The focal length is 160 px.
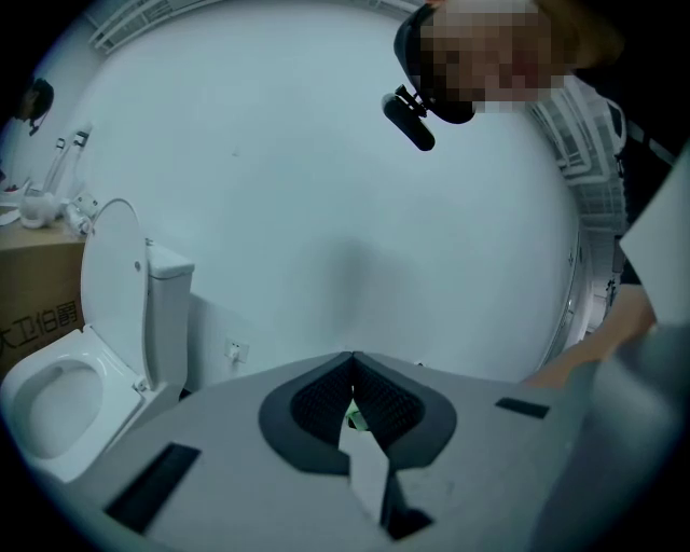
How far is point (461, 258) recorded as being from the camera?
54.7cm

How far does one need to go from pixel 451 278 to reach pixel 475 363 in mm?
539

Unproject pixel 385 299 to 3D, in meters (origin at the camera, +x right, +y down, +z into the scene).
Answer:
(0.123, 0.083, 0.518)

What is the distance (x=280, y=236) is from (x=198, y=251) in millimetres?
284

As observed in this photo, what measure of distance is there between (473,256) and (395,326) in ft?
1.398

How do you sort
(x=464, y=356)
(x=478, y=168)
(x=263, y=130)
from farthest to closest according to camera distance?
(x=464, y=356)
(x=478, y=168)
(x=263, y=130)

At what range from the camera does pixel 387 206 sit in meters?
0.479

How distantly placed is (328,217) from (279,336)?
0.407 m

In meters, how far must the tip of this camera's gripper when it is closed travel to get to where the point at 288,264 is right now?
0.403

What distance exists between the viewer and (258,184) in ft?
1.359

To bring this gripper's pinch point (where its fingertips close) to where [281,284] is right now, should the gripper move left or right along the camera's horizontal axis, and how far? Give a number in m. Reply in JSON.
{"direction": "left", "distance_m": 0.204}

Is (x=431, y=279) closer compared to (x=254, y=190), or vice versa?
(x=254, y=190)

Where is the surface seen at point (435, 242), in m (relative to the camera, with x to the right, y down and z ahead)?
(0.303, -0.111, 0.519)

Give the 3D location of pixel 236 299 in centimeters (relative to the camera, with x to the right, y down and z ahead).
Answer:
(-34.7, 8.0, 44.9)

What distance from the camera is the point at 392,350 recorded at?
1.807ft

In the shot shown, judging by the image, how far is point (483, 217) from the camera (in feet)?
1.788

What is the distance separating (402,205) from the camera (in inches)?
19.13

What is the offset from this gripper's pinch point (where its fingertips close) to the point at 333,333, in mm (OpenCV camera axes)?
(-53, 143, 401)

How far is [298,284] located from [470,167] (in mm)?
817

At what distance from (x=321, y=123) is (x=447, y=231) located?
1.865 ft

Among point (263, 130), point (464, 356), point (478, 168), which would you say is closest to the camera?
point (263, 130)

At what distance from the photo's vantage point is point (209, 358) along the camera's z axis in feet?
1.483

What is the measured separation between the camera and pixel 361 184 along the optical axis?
0.459 metres

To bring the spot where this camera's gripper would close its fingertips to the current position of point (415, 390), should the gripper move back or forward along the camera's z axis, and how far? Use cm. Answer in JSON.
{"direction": "back", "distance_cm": 4.8}

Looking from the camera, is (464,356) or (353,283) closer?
(353,283)

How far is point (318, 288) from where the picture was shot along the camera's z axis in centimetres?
48.3
